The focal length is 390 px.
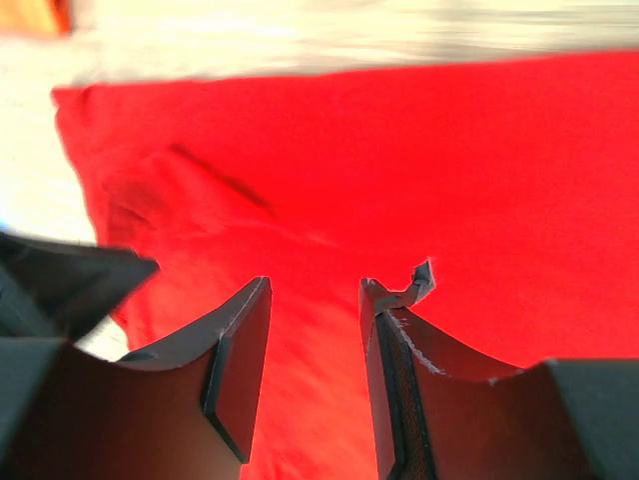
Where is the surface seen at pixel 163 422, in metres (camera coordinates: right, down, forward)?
(-0.023, 0.027, 0.056)

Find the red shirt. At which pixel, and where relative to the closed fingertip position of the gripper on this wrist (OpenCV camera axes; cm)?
(450,180), offset (7.3, -5.0, 6.2)

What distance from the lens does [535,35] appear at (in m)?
0.18

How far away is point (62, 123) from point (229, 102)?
0.621 ft

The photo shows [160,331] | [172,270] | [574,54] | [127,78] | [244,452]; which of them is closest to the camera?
[244,452]

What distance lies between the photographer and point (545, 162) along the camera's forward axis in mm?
189

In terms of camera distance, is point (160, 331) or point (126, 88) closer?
point (126, 88)

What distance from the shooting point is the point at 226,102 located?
26.6 centimetres

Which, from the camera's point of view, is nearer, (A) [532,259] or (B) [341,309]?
(A) [532,259]

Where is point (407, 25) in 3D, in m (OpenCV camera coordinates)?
(0.045, -0.111, 0.202)

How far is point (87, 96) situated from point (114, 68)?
0.04 metres

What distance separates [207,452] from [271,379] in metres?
0.28

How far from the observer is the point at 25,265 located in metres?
0.21

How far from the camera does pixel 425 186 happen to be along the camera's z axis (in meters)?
0.22

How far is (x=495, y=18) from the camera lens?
7.18 inches

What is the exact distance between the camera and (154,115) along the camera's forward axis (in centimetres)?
30.1

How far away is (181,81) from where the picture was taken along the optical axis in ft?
0.92

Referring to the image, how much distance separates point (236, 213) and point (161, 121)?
3.69 inches
